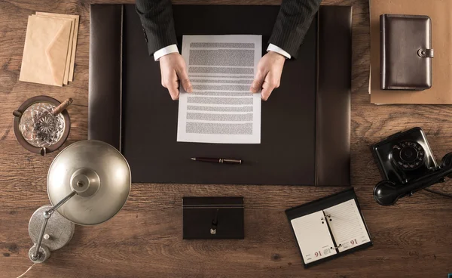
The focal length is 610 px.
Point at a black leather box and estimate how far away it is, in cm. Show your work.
Pixel: (212, 218)
Edges: (182, 217), (243, 219)
Size in the image = sqrt((243 - 182)^2 + (219 - 217)^2) = 61 px
Actual size: about 16.9 cm
Depth = focal length * actual size / size in the image = 610 * 16.9 / 61 = 169.0 cm
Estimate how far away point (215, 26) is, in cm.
169.8
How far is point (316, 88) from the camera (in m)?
1.676
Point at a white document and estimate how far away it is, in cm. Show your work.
Pixel: (220, 90)
Edges: (217, 142), (224, 35)
Size in the image = sqrt((224 - 217)^2 + (142 - 35)^2) = 107 px
Actual size: about 29.5 cm
Depth = focal length * actual size / size in the image = 610 * 29.5 / 107 = 168.2 cm
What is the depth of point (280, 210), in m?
1.700
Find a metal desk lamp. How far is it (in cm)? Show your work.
Pixel: (80, 194)
Edges: (30, 257), (114, 149)
Size in the image = sqrt((114 - 30)^2 + (257 - 149)^2) = 137 px
Actual size: about 31.8 cm
Depth = focal length * actual size / size in the image = 610 * 31.8 / 137 = 141.6 cm
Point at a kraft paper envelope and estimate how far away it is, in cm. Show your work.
Pixel: (45, 50)
Edges: (40, 82), (50, 18)
Size in the image = sqrt((50 - 40)^2 + (82 - 18)^2) = 65 px
Actual size: about 18.3 cm
Depth = focal length * actual size / size in the image = 610 * 18.3 / 65 = 171.7 cm
